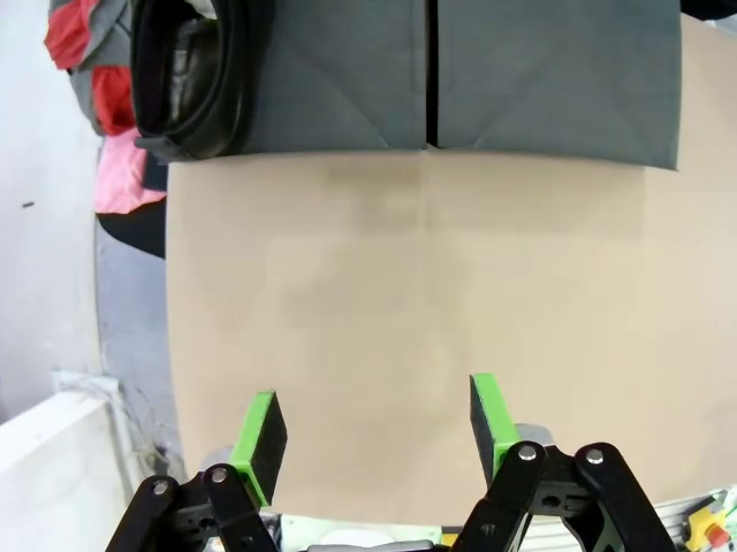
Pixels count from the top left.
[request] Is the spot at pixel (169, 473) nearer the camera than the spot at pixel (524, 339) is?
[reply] No.
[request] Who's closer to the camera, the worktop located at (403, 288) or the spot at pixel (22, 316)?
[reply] The worktop located at (403, 288).
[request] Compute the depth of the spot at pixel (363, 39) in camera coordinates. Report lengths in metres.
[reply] 0.269 m.
